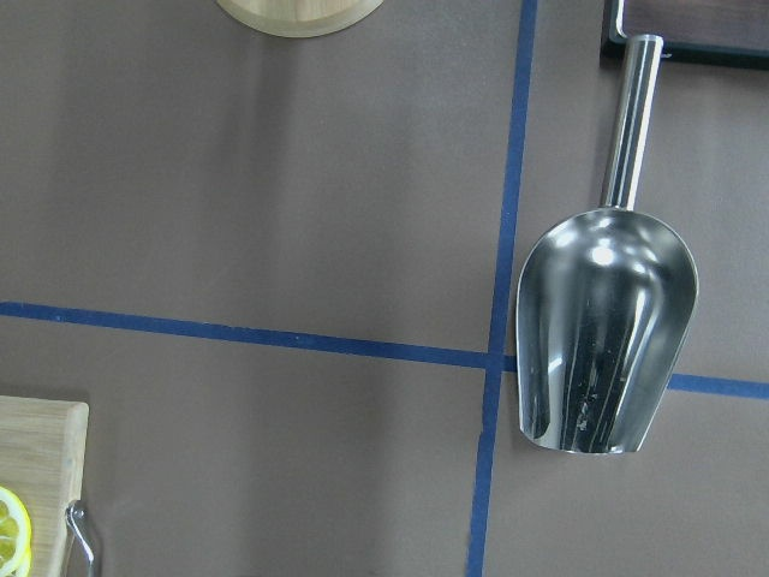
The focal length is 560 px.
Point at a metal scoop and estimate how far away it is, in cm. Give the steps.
Location: (607, 287)
Edges: (555, 227), (696, 271)
Size in the image = sqrt((696 - 555)^2 + (271 - 227)^2) = 148 px
True size: about 7.9 cm
Depth = focal length * true size / size in the image = 560 * 7.9 / 148 = 29.9 cm
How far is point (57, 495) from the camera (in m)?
0.347
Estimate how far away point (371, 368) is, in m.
0.356
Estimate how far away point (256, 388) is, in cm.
36.0
